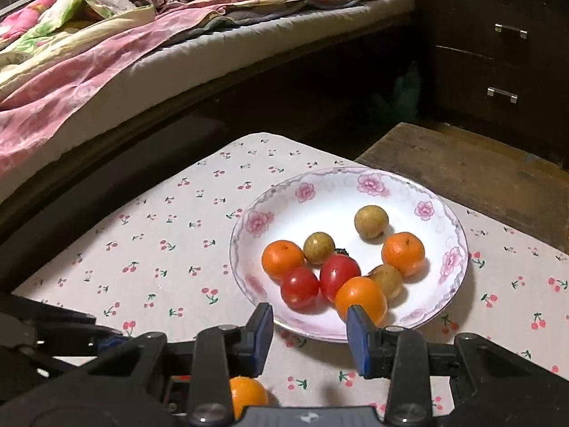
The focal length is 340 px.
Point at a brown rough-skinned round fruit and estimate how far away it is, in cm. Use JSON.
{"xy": [319, 246], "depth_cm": 26.2}
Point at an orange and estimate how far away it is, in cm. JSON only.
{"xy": [402, 250], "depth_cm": 24.3}
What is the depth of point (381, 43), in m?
0.73
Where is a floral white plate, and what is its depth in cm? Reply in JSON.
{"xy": [319, 199], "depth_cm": 32.3}
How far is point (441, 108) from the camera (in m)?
0.95
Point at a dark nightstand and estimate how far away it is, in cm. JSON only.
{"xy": [514, 57], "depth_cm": 70.3}
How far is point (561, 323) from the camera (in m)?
0.21
